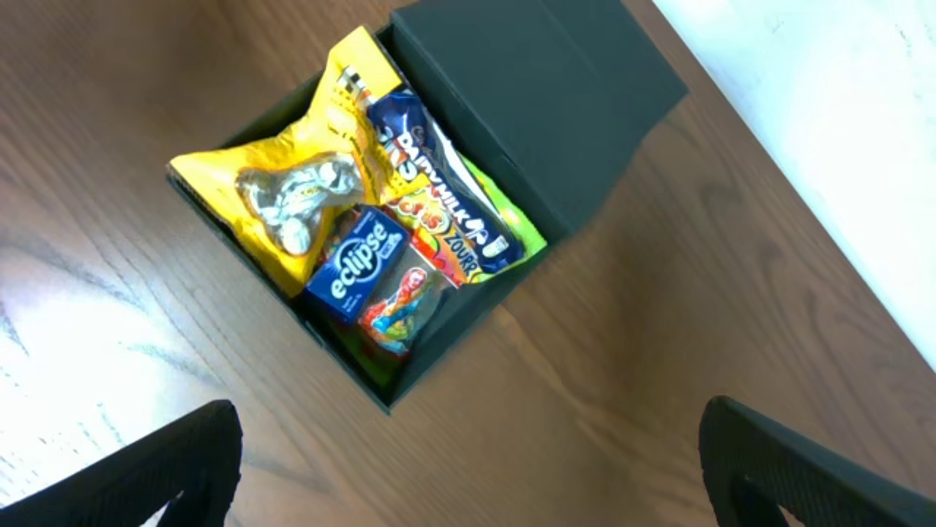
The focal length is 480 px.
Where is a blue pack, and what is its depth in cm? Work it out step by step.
Position in the image: (345, 278)
Edge pixels: (329, 306), (389, 220)
Size in the image = √((389 − 329)² + (306 − 220)²) = 105 px
Physical size ≈ 7.5 cm
Depth = focal length × physical size / size in the image = 480 × 7.5 / 105 = 34.3 cm
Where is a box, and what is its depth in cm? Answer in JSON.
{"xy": [541, 75], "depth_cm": 39.1}
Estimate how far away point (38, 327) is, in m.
0.32
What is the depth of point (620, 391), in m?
0.43
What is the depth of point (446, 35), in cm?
33.6
